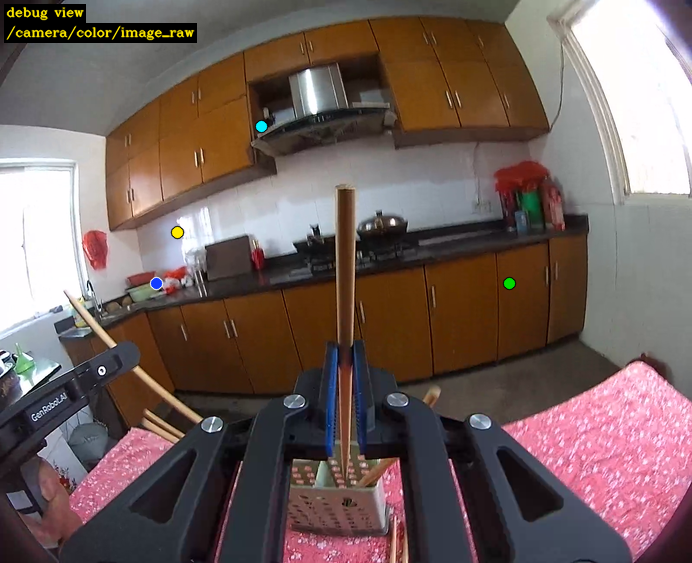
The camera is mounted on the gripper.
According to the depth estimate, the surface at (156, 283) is 1.99 meters from the camera.
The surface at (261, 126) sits 1.59 meters from the camera.
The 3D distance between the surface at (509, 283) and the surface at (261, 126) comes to 1.89 meters.
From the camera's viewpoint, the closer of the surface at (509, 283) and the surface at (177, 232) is the surface at (509, 283).
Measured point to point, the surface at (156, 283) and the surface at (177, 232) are 0.51 meters apart.
